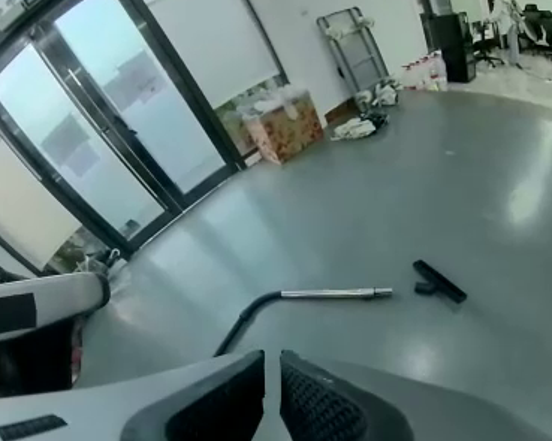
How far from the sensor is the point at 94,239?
202.7 cm

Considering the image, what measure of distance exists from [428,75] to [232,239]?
132.08 inches

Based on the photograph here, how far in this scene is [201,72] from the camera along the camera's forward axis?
1.958 meters

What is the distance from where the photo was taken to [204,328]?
1.110m

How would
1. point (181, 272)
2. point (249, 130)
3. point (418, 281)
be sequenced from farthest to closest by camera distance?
point (249, 130), point (181, 272), point (418, 281)

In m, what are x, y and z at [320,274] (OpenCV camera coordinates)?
(0.218, 0.259, 1.067)

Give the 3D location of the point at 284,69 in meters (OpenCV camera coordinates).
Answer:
(0.101, -1.633, 2.247)

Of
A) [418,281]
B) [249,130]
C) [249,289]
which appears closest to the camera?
[418,281]

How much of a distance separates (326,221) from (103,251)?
2.318 m

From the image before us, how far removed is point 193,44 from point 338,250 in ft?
7.344

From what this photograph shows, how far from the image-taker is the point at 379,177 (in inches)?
55.94

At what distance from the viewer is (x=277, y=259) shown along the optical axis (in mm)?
1270

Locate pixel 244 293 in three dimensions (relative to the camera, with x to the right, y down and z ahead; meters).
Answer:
(-0.170, 0.394, 1.177)

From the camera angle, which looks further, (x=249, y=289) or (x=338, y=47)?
(x=338, y=47)

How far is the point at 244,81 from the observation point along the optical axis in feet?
7.194

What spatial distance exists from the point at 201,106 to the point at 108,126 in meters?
0.882

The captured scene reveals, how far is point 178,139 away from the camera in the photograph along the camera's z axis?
6.879ft

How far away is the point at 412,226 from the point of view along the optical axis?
1.029 m

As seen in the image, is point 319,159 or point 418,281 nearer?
point 418,281

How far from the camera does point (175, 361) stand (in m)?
1.013

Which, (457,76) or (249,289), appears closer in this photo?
(249,289)

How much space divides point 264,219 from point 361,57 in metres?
2.147

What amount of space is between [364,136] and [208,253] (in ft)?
5.406
